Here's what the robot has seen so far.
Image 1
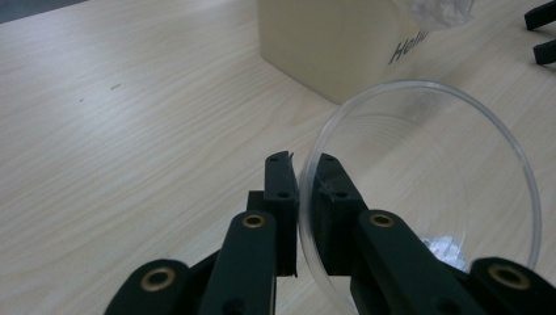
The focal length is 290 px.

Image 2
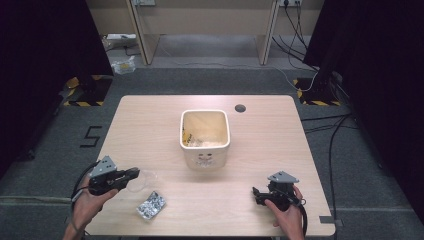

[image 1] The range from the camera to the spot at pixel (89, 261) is 0.176 m.
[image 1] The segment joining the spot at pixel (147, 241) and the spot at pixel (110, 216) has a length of 0.035 m.
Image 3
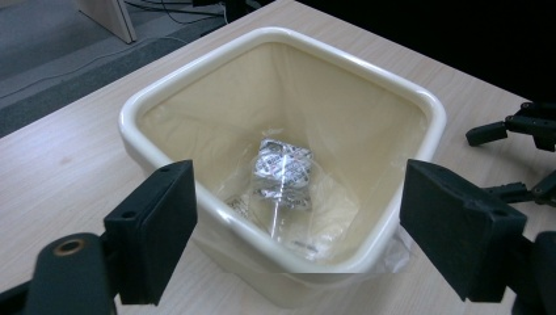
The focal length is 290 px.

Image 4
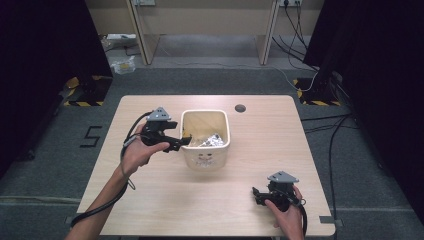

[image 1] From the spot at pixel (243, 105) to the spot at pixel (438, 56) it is 0.238 m.
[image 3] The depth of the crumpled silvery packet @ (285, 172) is 0.281 m.
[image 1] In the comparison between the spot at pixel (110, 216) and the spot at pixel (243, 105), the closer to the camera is the spot at pixel (110, 216).
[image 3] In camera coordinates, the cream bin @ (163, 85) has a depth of 0.175 m.
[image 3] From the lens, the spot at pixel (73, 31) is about 1.643 m away.
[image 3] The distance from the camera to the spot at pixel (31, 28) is 1.630 m.
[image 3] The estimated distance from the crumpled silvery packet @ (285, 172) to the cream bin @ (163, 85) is 0.144 m.
